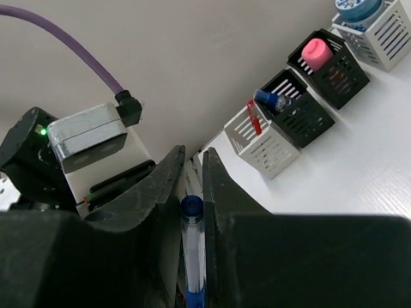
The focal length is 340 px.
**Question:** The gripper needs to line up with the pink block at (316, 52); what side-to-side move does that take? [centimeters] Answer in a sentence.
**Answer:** The left/right displacement of the pink block at (316, 52) relative to the tool tip is 17.7 centimeters to the right.

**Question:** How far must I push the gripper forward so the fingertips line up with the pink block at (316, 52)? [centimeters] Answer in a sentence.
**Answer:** Ignoring sideways offset, the pink block at (316, 52) is ahead of the fingertips along the approach axis by 33.9 centimeters.

